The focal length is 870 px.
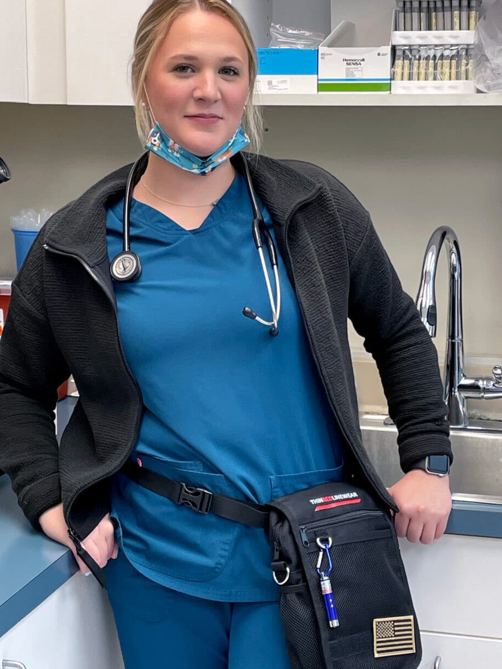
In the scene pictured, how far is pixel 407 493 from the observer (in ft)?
3.96

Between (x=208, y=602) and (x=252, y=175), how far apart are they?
57 cm

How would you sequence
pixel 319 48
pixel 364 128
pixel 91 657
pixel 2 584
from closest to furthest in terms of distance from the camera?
pixel 2 584
pixel 91 657
pixel 319 48
pixel 364 128

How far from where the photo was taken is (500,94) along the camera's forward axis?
156 cm

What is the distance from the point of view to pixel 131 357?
1.11 metres

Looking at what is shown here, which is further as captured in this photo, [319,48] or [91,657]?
[319,48]

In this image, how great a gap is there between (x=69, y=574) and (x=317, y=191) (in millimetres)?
602

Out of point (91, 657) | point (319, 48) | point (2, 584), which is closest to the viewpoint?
point (2, 584)

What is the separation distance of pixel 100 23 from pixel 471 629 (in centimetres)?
128

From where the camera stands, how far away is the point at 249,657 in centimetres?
109

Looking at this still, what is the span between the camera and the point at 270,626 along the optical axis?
1090 mm

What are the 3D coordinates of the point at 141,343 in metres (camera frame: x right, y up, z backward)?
(-0.14, -0.01, -1.10)

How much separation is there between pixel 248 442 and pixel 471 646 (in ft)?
1.84

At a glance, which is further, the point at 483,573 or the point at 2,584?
the point at 483,573

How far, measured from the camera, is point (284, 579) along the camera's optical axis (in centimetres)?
106

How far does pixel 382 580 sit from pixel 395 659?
10 centimetres

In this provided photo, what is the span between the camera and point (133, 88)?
122 cm

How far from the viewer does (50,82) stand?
1.75 meters

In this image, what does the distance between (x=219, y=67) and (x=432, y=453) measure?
1.96 ft

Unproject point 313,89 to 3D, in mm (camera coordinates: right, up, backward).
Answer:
(118, 462, -1646)

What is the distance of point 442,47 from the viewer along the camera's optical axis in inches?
63.9

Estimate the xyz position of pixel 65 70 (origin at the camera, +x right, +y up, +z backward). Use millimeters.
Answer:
(-371, 527, -1747)

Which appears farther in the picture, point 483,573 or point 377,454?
point 377,454
